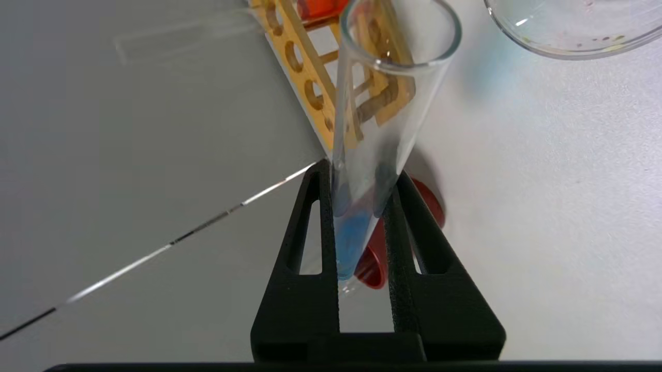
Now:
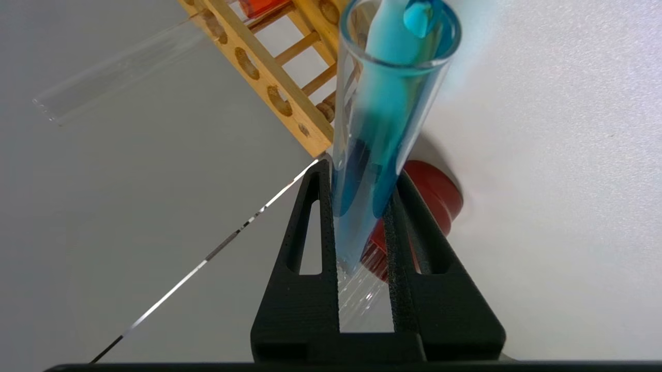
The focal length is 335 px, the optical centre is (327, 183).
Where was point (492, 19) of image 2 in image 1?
[504, 69]
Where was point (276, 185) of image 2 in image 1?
[274, 177]
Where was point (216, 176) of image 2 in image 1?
[221, 156]
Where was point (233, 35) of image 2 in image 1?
[289, 29]
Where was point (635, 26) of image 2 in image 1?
[608, 98]
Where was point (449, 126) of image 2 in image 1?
[447, 152]
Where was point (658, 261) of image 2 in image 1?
[595, 296]
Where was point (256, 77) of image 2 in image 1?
[298, 70]
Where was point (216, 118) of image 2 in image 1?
[233, 102]
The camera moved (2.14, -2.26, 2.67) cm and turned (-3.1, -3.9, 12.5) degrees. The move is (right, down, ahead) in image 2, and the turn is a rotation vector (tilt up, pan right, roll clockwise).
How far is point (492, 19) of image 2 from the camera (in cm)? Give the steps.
Match in image 1: (504, 69)
Lens distortion: small
With the camera's turn undone = (504, 69) rotated by (3.1, 3.9, -12.5) degrees = (506, 3)
Shift in y = 3 - 19 = -16 px
Pixels from centre = 3 - 183 = -180 px
Depth = (focal length · move down - pixels from centre · move ahead) / shift = (335 · (-2.26) - (-180) · 2.67) / (-16) = (-757.1 - (-480.6)) / (-16) = -276.5 / (-16) = 17.3 cm
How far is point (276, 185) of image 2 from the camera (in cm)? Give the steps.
Match in image 1: (274, 177)
Lens distortion: small
With the camera's turn undone = (274, 177) rotated by (3.1, 3.9, -12.5) degrees = (295, 168)
Shift in x = 295 - 276 = 19 px
Pixels from centre = 295 - 327 = -32 px
Depth = (focal length · move right - pixels from centre · move ahead) / shift = (335 · 2.14 - (-32) · 2.67) / 19 = (716.9 - (-85.44)) / 19 = 802.34 / 19 = 42.2 cm
